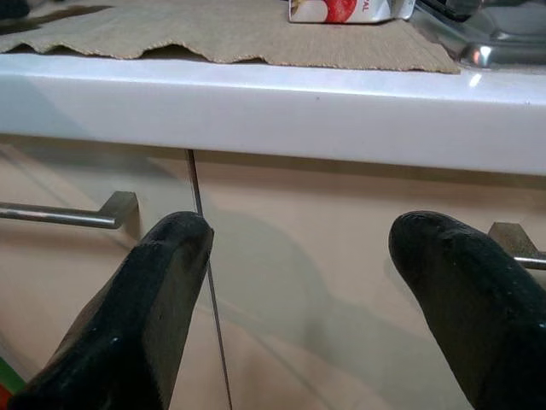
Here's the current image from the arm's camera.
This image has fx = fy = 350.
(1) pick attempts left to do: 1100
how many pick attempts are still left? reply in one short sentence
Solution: there are 1100 pick attempts left.
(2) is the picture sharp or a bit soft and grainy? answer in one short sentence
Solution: it's a bit soft and grainy.
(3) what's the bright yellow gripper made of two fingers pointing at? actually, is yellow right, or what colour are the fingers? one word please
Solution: black
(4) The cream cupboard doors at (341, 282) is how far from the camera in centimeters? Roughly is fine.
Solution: approx. 24 cm
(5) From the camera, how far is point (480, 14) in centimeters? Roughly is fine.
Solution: approx. 21 cm
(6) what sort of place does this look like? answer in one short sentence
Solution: it looks like a kitchen, facing a counter with cupboards under it.
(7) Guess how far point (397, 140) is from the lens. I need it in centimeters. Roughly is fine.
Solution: approx. 16 cm
